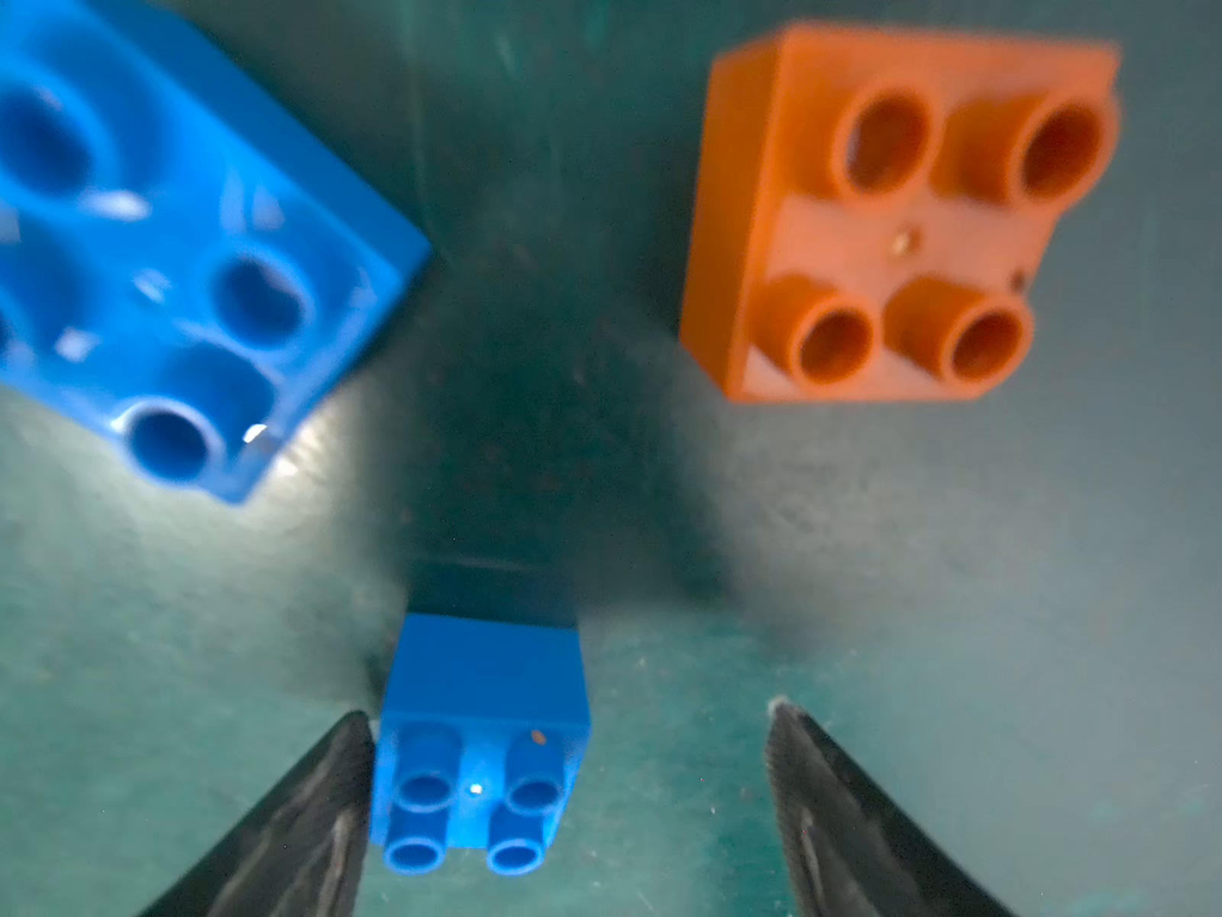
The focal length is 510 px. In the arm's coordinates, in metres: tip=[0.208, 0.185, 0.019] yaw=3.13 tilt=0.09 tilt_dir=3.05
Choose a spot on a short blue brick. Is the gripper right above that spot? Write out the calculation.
Short blue brick: pixel (480, 746)
Spot straight below the gripper: (564, 743)
Offset right in the image ≈ -0.014 m
Offset up in the image ≈ 0.015 m
Image right, in the arm's axes = (cos(yaw), sin(yaw)) = (cos(3.13), sin(3.13)) = (-1.000, 0.012)
Image up, in the arm's axes = (-sin(yaw), cos(yaw)) = (-0.012, -1.000)
Move = offset right · image right + offset up · image up = -0.014 · (-1.000, 0.012) + 0.015 · (-0.012, -1.000) = (0.014, -0.015) m
Goal = tip + move = (0.208, 0.185) + (0.014, -0.015) = (0.222, 0.170) m
Distance to move = √(0.014² + (-0.015)²) = 0.021 m
Lined up (within 0.02 m)? 0.021 ≥ 0.02, so no
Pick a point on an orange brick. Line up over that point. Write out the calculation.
Orange brick: pixel (888, 215)
Spot straight below the gripper: (564, 743)
Offset right in the image ≈ 0.030 m
Offset up in the image ≈ 0.085 m
Image right, in the arm's axes = (cos(yaw), sin(yaw)) = (cos(3.13), sin(3.13)) = (-1.000, 0.012)
Image up, in the arm's axes = (-sin(yaw), cos(yaw)) = (-0.012, -1.000)
Move = offset right · image right + offset up · image up = 0.030 · (-1.000, 0.012) + 0.085 · (-0.012, -1.000) = (-0.031, -0.085) m
Goal = tip + move = (0.208, 0.185) + (-0.031, -0.085) = (0.177, 0.100) m
Distance to move = √((-0.031)² + (-0.085)²) = 0.090 m
Lined up before moving (within 0.02 m)? 0.090 ≥ 0.02, so no
